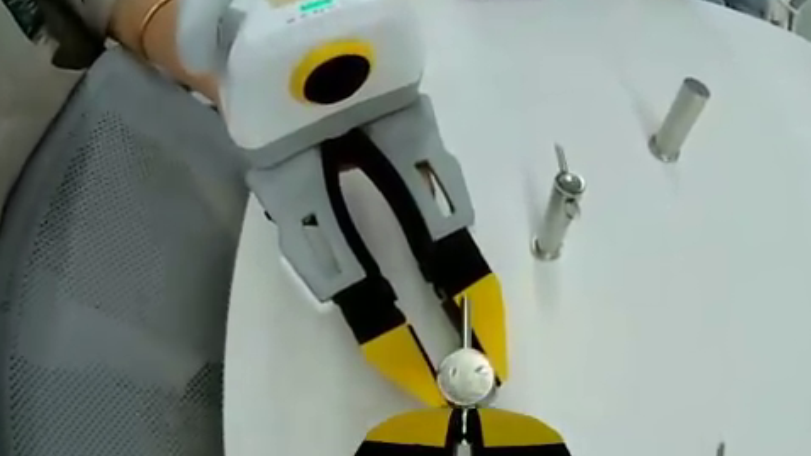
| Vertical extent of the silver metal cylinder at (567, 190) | 64 millimetres |
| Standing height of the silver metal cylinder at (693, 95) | 64 millimetres |
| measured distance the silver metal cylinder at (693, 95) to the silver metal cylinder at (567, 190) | 125 millimetres |
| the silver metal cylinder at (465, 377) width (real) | 19 millimetres |
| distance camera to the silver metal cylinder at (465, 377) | 114 millimetres |
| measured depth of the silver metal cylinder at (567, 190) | 142 millimetres |
